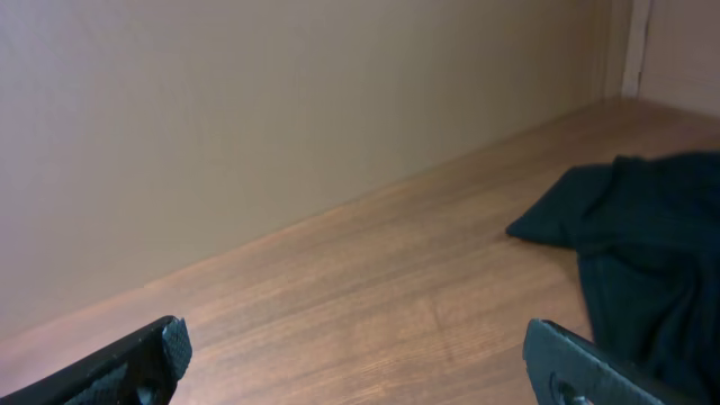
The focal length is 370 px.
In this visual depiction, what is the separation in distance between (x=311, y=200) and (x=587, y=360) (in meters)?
0.60

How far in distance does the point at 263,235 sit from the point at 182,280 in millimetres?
160

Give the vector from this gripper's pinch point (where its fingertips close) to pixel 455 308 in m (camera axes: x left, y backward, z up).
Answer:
(-0.109, -0.307, -0.084)

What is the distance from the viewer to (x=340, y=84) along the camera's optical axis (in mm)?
563

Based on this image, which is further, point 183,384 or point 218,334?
point 218,334

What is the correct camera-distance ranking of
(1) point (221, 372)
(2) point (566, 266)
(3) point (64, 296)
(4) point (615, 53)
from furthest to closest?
1. (3) point (64, 296)
2. (4) point (615, 53)
3. (1) point (221, 372)
4. (2) point (566, 266)

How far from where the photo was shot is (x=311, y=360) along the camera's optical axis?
410 mm

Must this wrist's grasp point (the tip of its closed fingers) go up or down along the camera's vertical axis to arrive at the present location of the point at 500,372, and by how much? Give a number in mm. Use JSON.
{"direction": "down", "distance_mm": 120}

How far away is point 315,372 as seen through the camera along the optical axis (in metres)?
0.39

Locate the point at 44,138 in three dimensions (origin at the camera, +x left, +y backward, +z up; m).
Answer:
(0.465, -0.538, 0.093)

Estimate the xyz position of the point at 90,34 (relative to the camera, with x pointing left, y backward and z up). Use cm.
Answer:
(35.6, -48.3, 22.3)

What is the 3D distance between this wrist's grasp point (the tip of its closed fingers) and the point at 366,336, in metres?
0.34

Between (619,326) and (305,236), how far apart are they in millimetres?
448

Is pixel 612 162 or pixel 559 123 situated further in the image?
pixel 559 123

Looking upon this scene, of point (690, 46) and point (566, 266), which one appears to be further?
point (690, 46)

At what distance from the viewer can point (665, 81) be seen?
0.58 m

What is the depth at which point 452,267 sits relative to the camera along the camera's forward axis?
45.4 cm

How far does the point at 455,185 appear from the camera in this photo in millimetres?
603

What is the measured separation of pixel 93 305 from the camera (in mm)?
685

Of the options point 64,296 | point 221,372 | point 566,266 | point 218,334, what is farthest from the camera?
point 64,296

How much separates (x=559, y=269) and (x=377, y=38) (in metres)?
0.40

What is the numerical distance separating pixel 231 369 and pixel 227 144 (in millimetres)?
333

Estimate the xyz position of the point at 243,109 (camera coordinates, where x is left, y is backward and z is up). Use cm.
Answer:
(17.4, -56.0, 14.1)

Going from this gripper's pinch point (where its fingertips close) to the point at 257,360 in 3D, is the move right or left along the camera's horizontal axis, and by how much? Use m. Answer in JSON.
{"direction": "left", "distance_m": 0.119}

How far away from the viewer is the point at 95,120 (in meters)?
0.54

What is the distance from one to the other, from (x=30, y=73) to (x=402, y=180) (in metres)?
0.57

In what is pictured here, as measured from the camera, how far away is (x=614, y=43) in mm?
597
